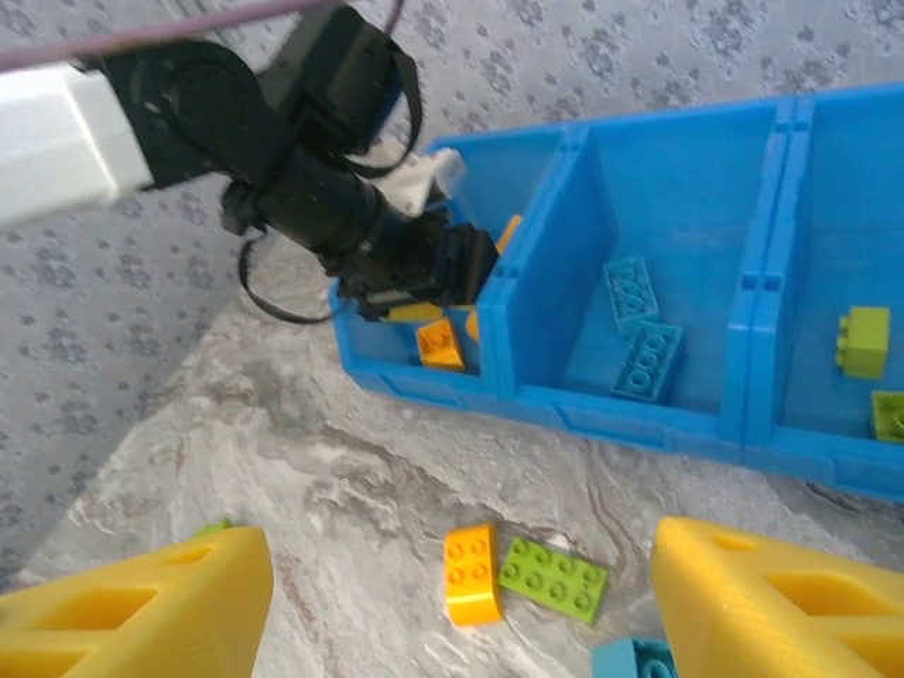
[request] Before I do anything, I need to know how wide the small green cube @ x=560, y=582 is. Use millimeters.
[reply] Around 32 millimeters across.
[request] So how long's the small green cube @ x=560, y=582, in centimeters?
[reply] It measures roughly 6.3 centimeters.
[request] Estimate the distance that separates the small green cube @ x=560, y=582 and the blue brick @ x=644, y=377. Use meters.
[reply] They're about 0.148 meters apart.
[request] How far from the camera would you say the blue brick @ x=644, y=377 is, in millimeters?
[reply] It's about 385 millimeters away.
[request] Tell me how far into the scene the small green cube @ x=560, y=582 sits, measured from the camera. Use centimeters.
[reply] Depth: 33.4 centimeters.
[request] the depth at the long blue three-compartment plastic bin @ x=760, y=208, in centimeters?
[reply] Approximately 31.9 centimeters.
